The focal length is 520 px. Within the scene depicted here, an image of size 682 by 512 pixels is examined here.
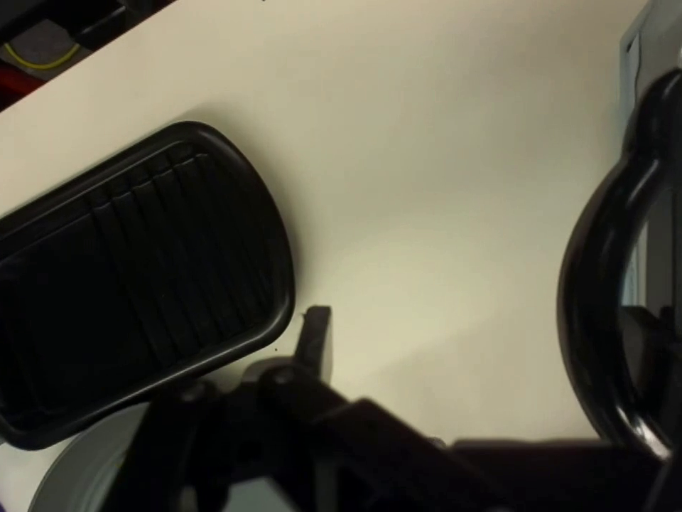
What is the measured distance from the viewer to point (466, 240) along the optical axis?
0.330 metres

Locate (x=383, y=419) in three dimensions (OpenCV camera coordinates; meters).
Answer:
(0.008, 0.030, 0.093)

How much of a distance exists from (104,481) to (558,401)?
1.025 ft

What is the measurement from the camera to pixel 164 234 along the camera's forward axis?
373 millimetres

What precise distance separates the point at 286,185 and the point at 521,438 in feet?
0.739

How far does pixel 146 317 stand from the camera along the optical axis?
37.8 centimetres

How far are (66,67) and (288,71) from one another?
188 mm

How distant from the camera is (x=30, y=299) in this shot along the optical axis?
0.399m

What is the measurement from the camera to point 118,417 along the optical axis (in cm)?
35.1

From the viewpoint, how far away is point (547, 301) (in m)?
0.320

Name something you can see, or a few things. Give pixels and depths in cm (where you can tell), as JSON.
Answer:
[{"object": "curved black door handle", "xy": [590, 270]}, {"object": "black ribbed pan", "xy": [118, 284], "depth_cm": 38.2}]

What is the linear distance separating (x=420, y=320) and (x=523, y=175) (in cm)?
11.3

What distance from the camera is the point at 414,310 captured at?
33.9 centimetres

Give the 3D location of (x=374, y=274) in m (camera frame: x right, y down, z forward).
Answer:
(0.022, 0.012, 0.344)

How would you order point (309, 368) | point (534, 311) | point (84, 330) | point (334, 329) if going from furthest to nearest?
point (84, 330) > point (334, 329) > point (534, 311) > point (309, 368)

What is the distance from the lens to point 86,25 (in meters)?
0.395

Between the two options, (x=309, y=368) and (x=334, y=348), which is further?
(x=334, y=348)

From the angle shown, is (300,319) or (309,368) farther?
(300,319)
